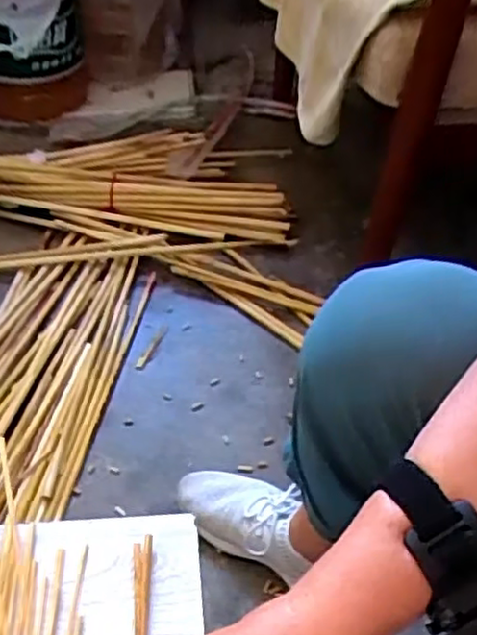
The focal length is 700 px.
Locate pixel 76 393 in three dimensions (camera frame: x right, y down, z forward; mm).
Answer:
(-235, 114, 994)

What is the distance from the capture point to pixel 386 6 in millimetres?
855

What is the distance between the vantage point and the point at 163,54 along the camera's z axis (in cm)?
164.4

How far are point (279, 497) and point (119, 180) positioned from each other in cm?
67.6

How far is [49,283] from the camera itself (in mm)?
1112

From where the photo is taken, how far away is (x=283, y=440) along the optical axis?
0.95m

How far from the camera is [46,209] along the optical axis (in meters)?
1.22

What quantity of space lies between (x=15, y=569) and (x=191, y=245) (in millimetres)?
770

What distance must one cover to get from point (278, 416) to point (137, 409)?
0.20 m

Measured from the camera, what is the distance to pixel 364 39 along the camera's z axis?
0.88 meters

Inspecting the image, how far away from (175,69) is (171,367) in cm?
87.4

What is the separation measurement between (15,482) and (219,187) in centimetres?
65.3

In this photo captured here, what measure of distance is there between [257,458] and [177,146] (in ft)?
2.19

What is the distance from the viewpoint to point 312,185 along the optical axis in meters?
1.46

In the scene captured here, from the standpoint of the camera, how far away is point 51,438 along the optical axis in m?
0.93

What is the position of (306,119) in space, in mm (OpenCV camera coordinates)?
(87, -252, 1018)

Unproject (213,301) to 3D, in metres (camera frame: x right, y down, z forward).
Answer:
(-0.043, -0.017, 1.135)

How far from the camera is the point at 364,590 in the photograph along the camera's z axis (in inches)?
11.81
